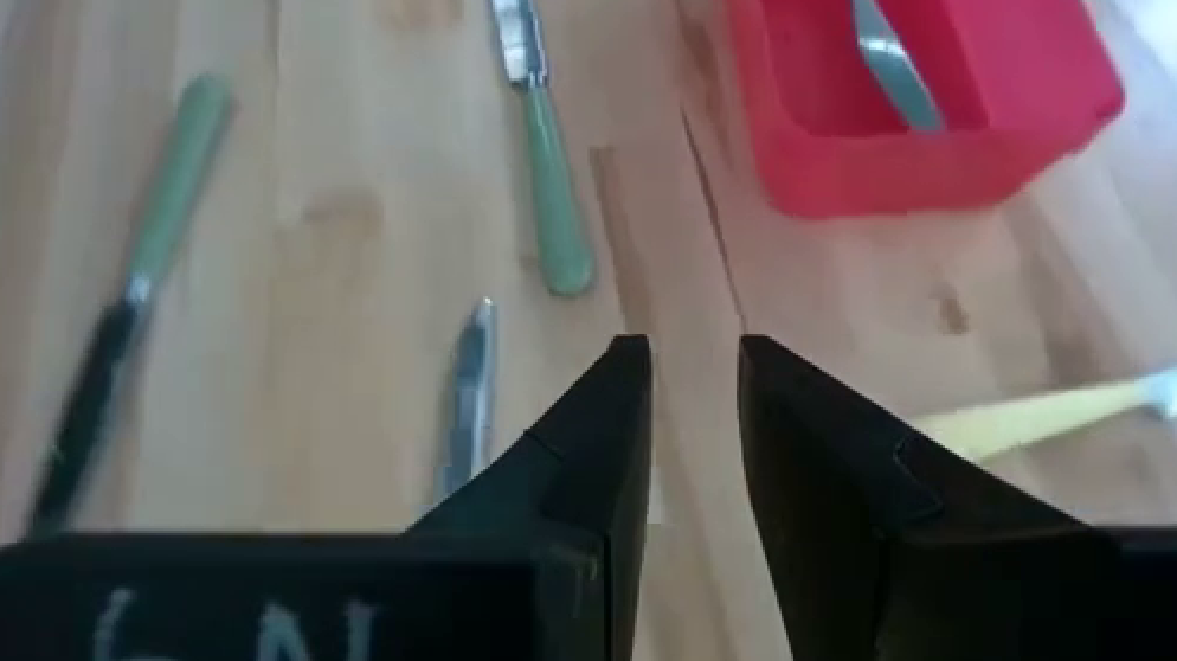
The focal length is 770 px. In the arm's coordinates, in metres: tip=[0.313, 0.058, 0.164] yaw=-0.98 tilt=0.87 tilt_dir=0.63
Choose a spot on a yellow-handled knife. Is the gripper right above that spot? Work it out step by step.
Yellow-handled knife: pixel (1116, 399)
Spot straight below the gripper: (691, 548)
Offset right in the image ≈ 0.157 m
Offset up in the image ≈ 0.050 m
Image right, in the arm's axes = (cos(yaw), sin(yaw)) = (cos(-0.98), sin(-0.98)) = (0.557, -0.830)
Image up, in the arm's axes = (-sin(yaw), cos(yaw)) = (0.830, 0.557)
Move = offset right · image right + offset up · image up = 0.157 · (0.557, -0.830) + 0.050 · (0.830, 0.557) = (0.129, -0.102) m
New position = tip + move = (0.313, 0.058) + (0.129, -0.102) = (0.442, -0.044) m
Length of the move = √(0.129² + (-0.102)²) = 0.164 m
Lined up (within 0.02 m)? 0.164 ≥ 0.02, so no
